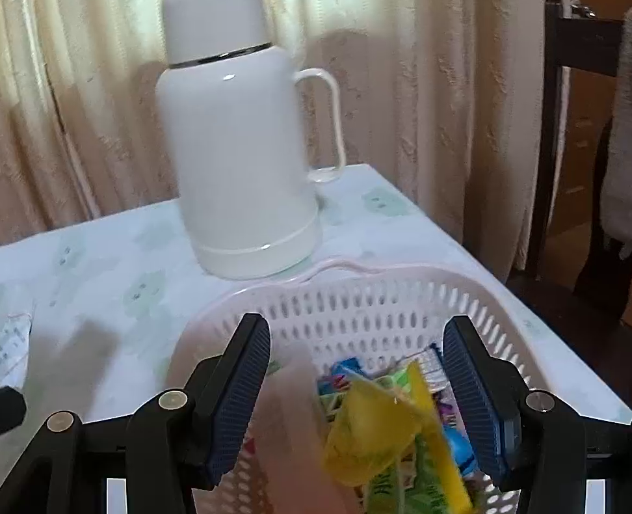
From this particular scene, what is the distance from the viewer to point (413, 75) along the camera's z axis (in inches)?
33.88

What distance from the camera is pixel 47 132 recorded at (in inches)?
27.41

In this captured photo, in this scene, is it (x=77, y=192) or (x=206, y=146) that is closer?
(x=206, y=146)

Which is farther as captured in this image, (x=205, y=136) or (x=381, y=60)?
(x=381, y=60)

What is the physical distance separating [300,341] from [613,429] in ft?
0.591

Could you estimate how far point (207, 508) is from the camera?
0.472ft

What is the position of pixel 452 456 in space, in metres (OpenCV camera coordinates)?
(0.056, 0.087, 0.150)

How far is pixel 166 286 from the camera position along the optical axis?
13.77 inches

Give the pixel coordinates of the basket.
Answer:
[353, 298]

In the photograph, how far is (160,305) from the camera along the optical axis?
32.9 cm

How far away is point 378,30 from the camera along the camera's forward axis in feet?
2.687

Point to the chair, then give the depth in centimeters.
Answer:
(604, 284), 58.3 centimeters

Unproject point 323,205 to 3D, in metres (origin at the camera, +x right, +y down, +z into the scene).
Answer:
(0.008, -0.054, 0.426)

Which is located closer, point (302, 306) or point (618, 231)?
point (302, 306)

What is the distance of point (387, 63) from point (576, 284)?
25.64 inches

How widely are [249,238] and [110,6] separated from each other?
0.688m

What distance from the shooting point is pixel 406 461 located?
0.494 feet

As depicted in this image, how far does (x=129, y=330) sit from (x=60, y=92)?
690mm

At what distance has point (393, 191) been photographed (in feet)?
1.436
